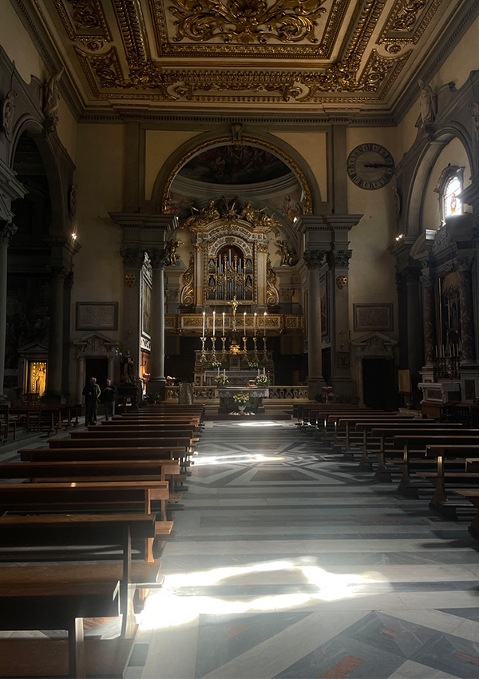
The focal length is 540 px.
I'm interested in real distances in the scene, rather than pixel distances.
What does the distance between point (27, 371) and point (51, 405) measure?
5421 millimetres

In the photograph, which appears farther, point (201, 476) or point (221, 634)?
point (201, 476)

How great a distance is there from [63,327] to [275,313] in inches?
518

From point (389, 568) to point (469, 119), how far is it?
12.8m

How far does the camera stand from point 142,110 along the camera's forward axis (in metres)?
19.7

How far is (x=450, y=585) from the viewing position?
3.61m

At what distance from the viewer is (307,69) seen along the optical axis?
58.9 ft

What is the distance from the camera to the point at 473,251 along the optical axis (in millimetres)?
13055

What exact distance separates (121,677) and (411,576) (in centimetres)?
242

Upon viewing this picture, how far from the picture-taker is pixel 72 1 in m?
14.4

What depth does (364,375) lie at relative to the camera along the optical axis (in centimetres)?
1980

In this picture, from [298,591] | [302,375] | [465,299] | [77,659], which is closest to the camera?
[77,659]

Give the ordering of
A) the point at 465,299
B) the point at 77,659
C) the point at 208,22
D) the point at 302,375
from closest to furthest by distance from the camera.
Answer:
1. the point at 77,659
2. the point at 465,299
3. the point at 208,22
4. the point at 302,375

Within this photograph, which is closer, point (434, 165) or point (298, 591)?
point (298, 591)

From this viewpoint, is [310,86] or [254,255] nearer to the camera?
[310,86]

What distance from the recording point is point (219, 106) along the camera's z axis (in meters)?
19.9

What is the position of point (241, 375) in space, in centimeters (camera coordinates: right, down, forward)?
(8, 147, 2172)

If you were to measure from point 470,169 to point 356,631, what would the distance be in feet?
44.8

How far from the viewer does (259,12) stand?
15.3 m

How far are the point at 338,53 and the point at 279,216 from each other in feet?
42.6

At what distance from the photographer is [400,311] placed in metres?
19.5

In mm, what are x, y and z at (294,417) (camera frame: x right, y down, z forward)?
(1737, 2472, 17016)

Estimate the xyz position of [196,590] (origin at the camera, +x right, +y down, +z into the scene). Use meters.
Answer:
(-0.28, 1.67, 3.56)
